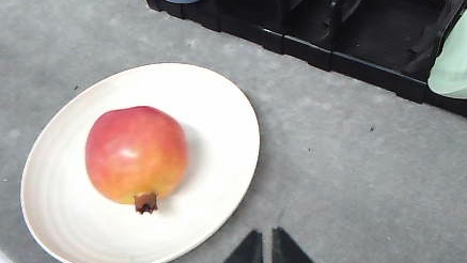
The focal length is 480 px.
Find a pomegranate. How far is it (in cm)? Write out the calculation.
Location: (135, 154)
Edges: (88, 136), (184, 175)
Span in the image = √((184 - 88)² + (175 - 136)²) = 104 px
Physical span ≈ 7.6 cm
Distance = focal length · physical span / span in the image = 480 · 7.6 / 104 = 35.1 cm
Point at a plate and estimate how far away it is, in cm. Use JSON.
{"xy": [218, 115], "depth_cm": 43.2}
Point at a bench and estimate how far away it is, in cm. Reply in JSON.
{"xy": [363, 185], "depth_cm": 38.1}
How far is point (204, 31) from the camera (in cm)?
51.8
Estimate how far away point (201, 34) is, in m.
0.52
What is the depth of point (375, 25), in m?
0.47
